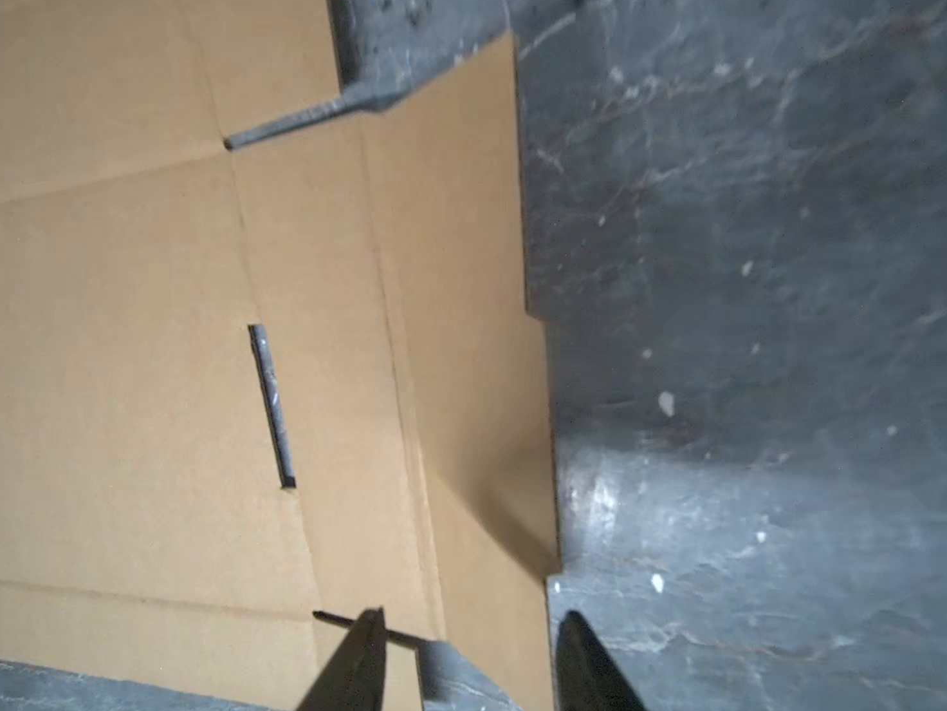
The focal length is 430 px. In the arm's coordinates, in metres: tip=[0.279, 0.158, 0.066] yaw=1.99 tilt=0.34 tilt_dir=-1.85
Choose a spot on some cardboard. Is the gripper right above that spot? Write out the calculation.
Cardboard: at (101, 538)
Spot straight below the gripper: (494, 551)
Offset right in the image ≈ -0.189 m
Offset up in the image ≈ -0.042 m (measured in the arm's xy plane; from this camera angle, the point appears above the landing spot)
Image right, in the arm's axes = (cos(yaw), sin(yaw)) = (cos(1.99), sin(1.99)) = (-0.407, 0.913)
Image up, in the arm's axes = (-sin(yaw), cos(yaw)) = (-0.913, -0.407)
Move = offset right * image right + offset up * image up = -0.189 * (-0.407, 0.913) + (-0.042) * (-0.913, -0.407) = (0.115, -0.155) m
New position = tip + move = (0.279, 0.158) + (0.115, -0.155) = (0.394, 0.003) m
Length of the move = sqrt(0.115^2 + (-0.155)^2) = 0.193 m
Lined up (within 0.02 m)? 0.193 >= 0.02, so no
